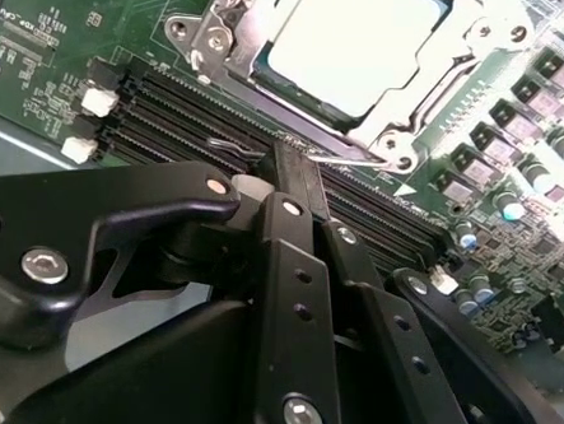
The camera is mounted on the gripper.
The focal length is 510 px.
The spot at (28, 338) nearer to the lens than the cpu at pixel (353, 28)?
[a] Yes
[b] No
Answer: [a]
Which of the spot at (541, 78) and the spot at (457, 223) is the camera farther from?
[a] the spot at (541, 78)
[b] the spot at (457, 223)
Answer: [b]
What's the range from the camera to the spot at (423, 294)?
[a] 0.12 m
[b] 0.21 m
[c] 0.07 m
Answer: [a]
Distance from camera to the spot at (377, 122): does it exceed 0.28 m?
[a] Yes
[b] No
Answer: [b]
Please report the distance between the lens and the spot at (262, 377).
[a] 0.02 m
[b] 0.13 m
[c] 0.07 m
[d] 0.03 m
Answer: [c]
